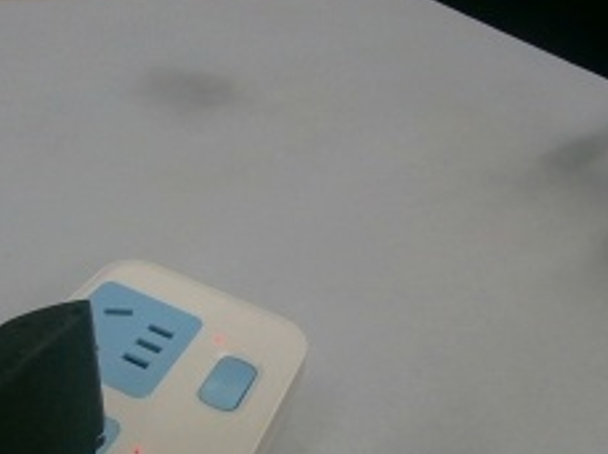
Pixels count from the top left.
Would turning the camera to the left make the white power strip drift toward the edge of the frame?
No
Which side edge, right or left, would the white power strip leave the frame through if it took the shortest horizontal path out?
Left
